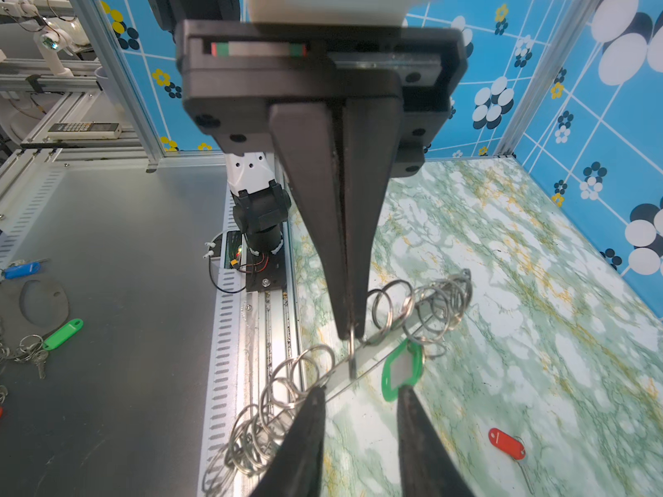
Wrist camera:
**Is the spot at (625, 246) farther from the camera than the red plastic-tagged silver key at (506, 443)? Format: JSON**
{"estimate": true}

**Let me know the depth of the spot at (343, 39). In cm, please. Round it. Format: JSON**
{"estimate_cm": 10}

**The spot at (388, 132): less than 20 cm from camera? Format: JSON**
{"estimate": true}

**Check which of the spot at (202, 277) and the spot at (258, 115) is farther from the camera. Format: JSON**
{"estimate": "spot at (202, 277)"}

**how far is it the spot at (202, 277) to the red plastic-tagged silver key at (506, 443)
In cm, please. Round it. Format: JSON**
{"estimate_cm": 54}

